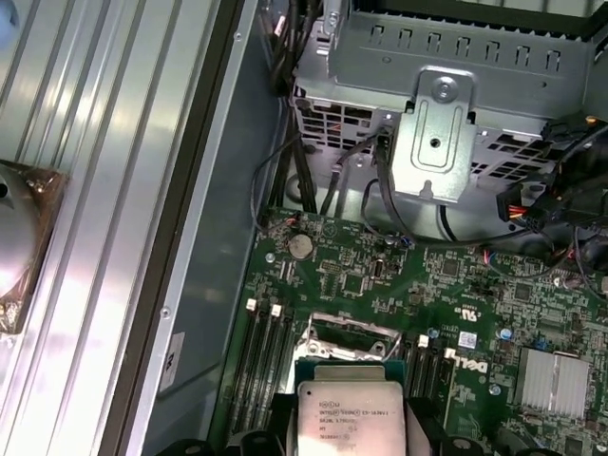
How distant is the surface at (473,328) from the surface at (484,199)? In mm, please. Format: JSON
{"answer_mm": 109}
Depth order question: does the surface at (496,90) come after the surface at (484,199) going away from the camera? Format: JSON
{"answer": false}
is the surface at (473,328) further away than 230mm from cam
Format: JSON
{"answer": true}
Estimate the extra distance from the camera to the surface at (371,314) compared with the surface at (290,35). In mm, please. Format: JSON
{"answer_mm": 73}
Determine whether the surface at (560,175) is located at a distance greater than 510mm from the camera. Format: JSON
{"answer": false}
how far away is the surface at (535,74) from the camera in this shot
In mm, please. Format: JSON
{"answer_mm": 237}
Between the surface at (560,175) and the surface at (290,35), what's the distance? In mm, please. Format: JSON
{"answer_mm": 191}
